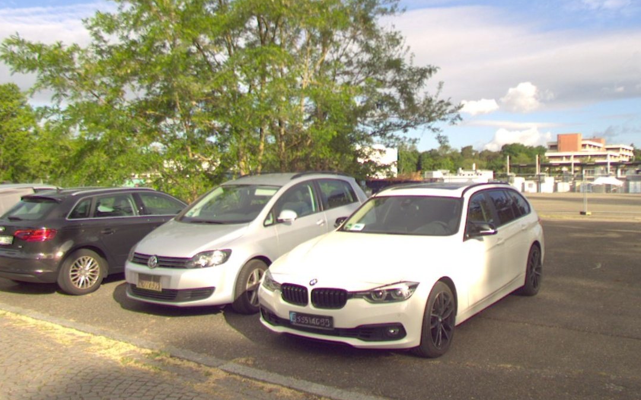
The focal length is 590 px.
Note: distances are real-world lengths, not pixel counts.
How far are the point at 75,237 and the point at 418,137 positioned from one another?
11.2 metres

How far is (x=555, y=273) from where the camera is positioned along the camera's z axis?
8.61 metres

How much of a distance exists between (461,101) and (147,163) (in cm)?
1161

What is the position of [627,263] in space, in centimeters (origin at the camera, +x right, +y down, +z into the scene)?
(487, 97, 927)

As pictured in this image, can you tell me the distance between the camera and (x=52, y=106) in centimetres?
1319

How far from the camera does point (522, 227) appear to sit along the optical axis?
6957mm

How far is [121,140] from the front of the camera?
43.5 ft

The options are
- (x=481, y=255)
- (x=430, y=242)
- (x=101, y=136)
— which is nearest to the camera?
(x=430, y=242)

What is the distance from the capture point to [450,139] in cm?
1853

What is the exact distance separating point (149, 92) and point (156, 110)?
553 mm

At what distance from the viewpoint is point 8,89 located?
6026cm

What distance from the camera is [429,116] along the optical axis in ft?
62.3

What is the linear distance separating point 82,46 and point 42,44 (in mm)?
1192

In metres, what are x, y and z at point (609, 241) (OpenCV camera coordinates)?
(5.87, 0.81, 11.87)

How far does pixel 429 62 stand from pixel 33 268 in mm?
14682

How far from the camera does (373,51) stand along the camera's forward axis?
18.6 m

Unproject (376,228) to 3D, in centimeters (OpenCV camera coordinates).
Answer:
(59, 28, 612)

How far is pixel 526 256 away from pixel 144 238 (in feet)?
14.8

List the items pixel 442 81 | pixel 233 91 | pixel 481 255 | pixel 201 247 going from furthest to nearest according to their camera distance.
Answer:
pixel 442 81
pixel 233 91
pixel 201 247
pixel 481 255

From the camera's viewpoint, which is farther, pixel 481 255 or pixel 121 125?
pixel 121 125

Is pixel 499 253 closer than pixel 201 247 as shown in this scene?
Yes

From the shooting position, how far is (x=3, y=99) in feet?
193

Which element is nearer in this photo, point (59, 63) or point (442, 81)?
point (59, 63)
